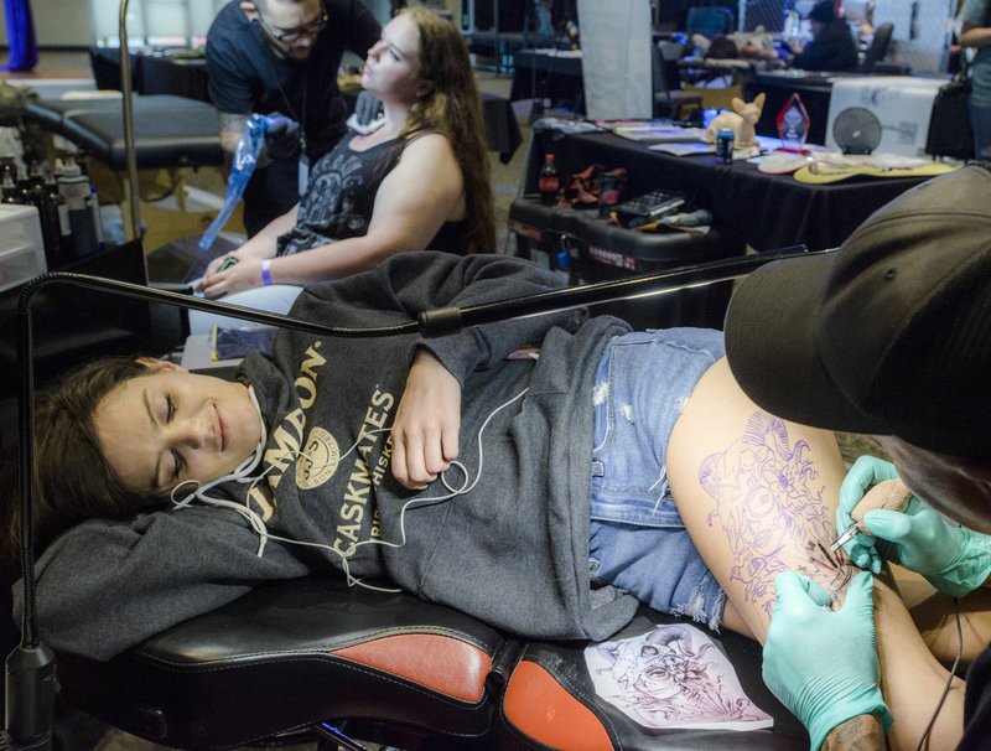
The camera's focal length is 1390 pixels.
Q1. Can you see whether the white box at (887, 109) or the green latex glove at (850, 501) is farther from the camera?
A1. the white box

Q2. The gray hoodie length, in centimeters? A rough figure will do. Spell it out.
A2. eighty-nine centimetres

Q3. Give your best guess for how wide the green latex glove at (850, 501) is. Measure in centimeters. A rough figure will do. Spell it out.
A3. eight centimetres

Q4. Please estimate how far the gray hoodie at (357, 486) lies from the small figurine at (737, 122). Measure in centimeters. A rough figure will do. Spell it out.
A4. one hundred ninety-four centimetres

Q5. Check whether the width of the white box at (887, 109) is under 30 centimetres. True or false?
A5. false

Q6. How far is the small figurine from where the picture was taken, in centimeters? A rough figure will do. Spell it out.
A6. three hundred forty-nine centimetres

Q7. Whats the length of the small figurine
Measure in centimeters. A rough figure will do. Spell it out.
A7. eighteen centimetres

